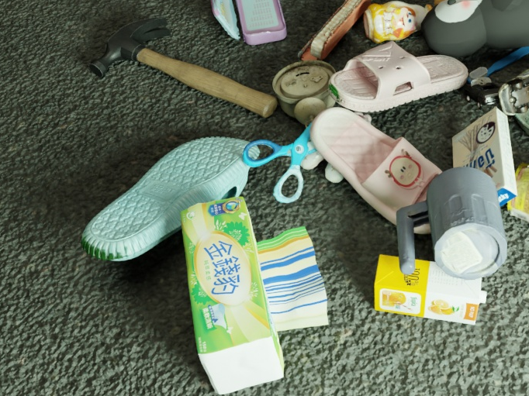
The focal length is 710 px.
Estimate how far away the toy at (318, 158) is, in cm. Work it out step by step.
Edge pixels: (364, 113), (332, 182)
Real size across the view ≈ 10.5 cm
Size in pixels = √((364 - 332)² + (182 - 113)²) = 76 px
Distance from the camera = focal length · real size / size in pixels = 710 · 10.5 / 76 = 98.1 cm
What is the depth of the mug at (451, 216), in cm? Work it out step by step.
Edge pixels: (458, 167), (458, 277)
Real size across the view ≈ 12.4 cm
Size in pixels = 277 - 167 = 110 px
Distance from the camera = focal length · real size / size in pixels = 710 · 12.4 / 110 = 80.0 cm
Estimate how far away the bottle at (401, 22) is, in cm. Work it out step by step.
Edge pixels: (363, 17), (431, 8)
Real size across the view ≈ 10.9 cm
Size in pixels = √((431 - 363)² + (17 - 8)²) = 69 px
Distance from the camera = focal length · real size / size in pixels = 710 · 10.9 / 69 = 112.2 cm
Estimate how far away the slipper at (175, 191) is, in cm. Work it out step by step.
Edge pixels: (82, 244), (248, 142)
Real size across the view ≈ 24.8 cm
Size in pixels = √((248 - 82)² + (244 - 142)²) = 195 px
Distance from the camera = focal length · real size / size in pixels = 710 · 24.8 / 195 = 90.3 cm
